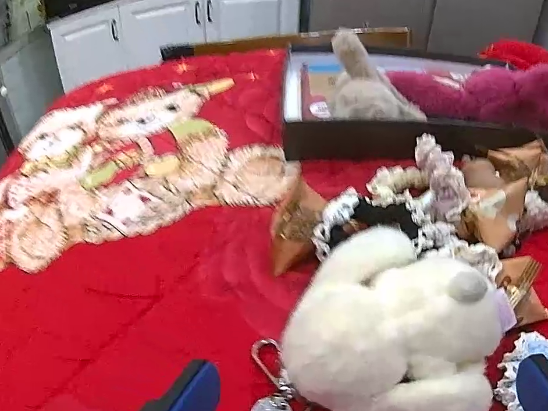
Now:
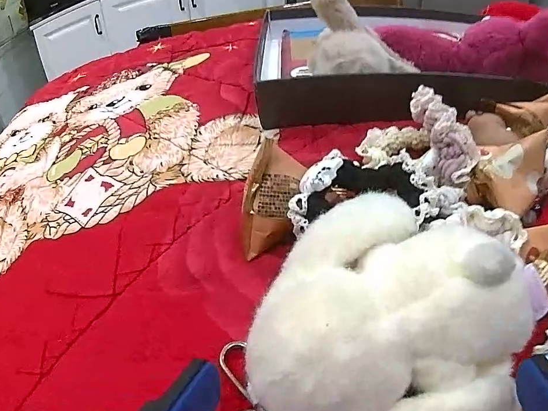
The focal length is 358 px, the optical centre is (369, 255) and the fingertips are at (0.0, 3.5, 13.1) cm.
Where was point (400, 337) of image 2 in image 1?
[399, 338]
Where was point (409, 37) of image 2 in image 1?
[417, 83]
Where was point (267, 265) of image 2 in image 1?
[293, 280]
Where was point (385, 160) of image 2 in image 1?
[392, 198]
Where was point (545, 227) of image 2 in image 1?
[517, 260]
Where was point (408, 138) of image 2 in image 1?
[411, 178]
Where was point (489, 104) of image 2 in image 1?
[482, 151]
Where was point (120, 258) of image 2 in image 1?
[160, 266]
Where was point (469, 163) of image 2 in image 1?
[460, 204]
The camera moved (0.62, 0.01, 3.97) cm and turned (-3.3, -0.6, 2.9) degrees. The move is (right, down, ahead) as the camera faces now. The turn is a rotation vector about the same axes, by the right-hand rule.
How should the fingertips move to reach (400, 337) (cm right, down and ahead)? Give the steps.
In image 1: (399, 338)
Lens distortion: small
Corrected for the turn = (399, 338) rotated by (3.3, 0.6, -2.9) degrees = (406, 315)
Shift in y = 315 - 337 = -22 px
Pixels from centre = 315 - 255 = 60 px
Depth = (focal length * move down - pixels from centre * move ahead) / shift = (358 * 0.01 - 60 * 3.97) / (-22) = (3.58 - 238.2) / (-22) = -234.62 / (-22) = 10.7 cm
Right of the camera = (x - centre x) * depth / focal length = (400 - 369) * 10.7 / 358 = 0.9 cm
Down from the camera = (y - centre y) * depth / focal length = (337 - 255) * 10.7 / 358 = 2.5 cm
From the fingertips = (right, down, depth) - fingertips = (0.9, 2.5, 10.7) - (0.0, 3.5, 13.1) = (0.9, -1.0, -2.4) cm
Between the fingers? maybe
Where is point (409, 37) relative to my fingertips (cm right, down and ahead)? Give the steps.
In image 1: (417, 83)
Lens distortion: too large to triangulate
Depth: about 25.8 cm
Right of the camera: about 3.4 cm
Down from the camera: about -18.1 cm
From the fingertips = (right, down, depth) - fingertips = (3.4, -18.1, 25.8) - (0.0, 3.5, 13.1) = (3.4, -21.6, 12.7) cm
Between the fingers? no
